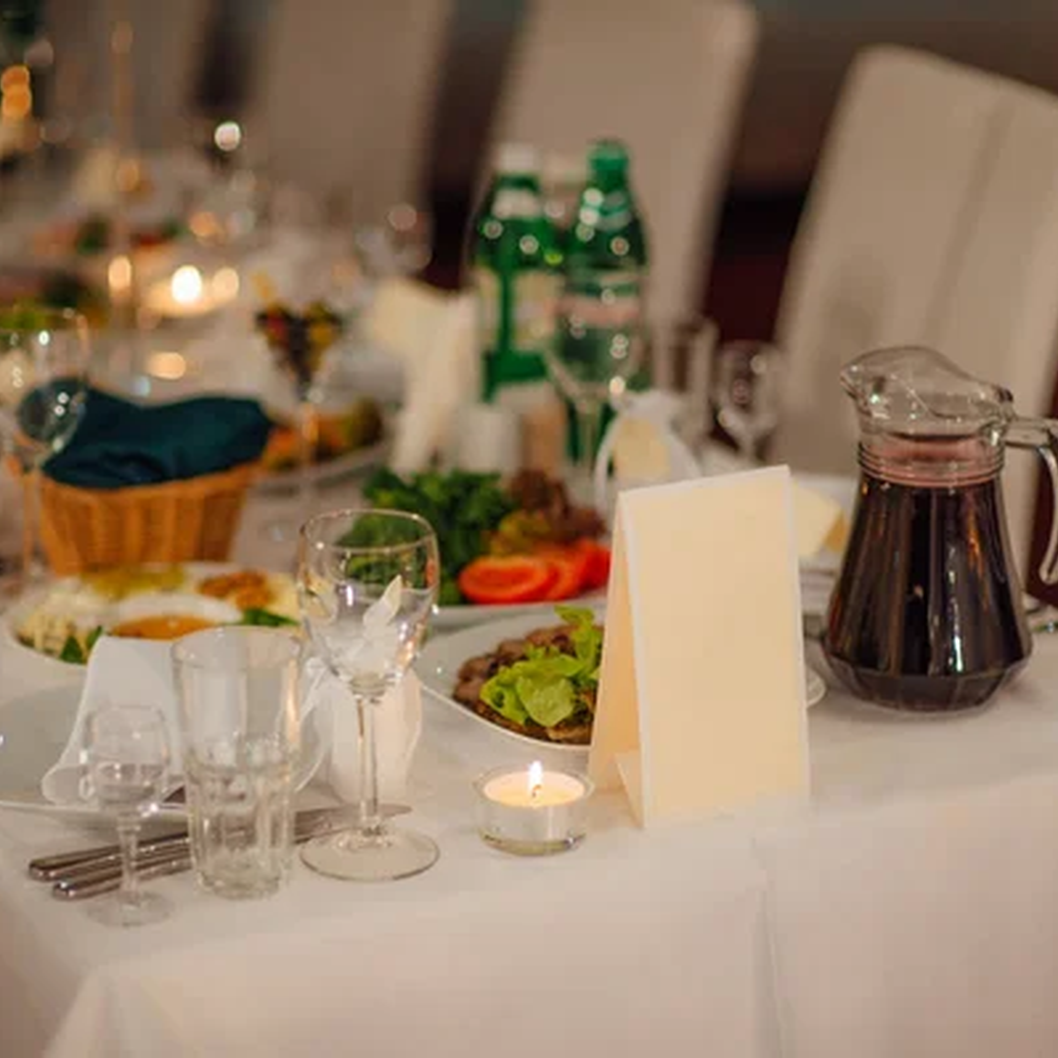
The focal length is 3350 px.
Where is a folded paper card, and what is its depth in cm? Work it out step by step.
Location: (704, 650)
Endpoints: (693, 818), (714, 478)
Span in pixels = √((714 - 693)² + (818 - 478)²) = 341 px
Real span ≈ 17.4 cm
Distance = focal length × real span / span in pixels = 3350 × 17.4 / 341 = 170.9 cm
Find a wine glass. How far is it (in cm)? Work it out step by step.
Location: (369, 658)
Endpoints: (367, 510), (369, 879)
Span in pixels = √((369 - 367)² + (879 - 510)²) = 369 px
Real span ≈ 18.1 cm
Distance = focal length × real span / span in pixels = 3350 × 18.1 / 369 = 164.3 cm
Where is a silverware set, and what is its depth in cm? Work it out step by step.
Location: (165, 855)
Endpoints: (27, 876), (404, 807)
Span in pixels = √((404 - 27)² + (876 - 807)²) = 383 px
Real span ≈ 18.7 cm
Distance = focal length × real span / span in pixels = 3350 × 18.7 / 383 = 163.6 cm
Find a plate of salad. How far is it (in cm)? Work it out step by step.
Location: (531, 674)
Endpoints: (414, 669), (823, 690)
Span in pixels = √((823 - 414)² + (690 - 669)²) = 410 px
Real span ≈ 22.0 cm
Distance = focal length × real span / span in pixels = 3350 × 22.0 / 410 = 179.8 cm
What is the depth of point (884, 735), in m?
1.811
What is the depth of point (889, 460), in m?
1.817
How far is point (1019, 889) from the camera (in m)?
1.774
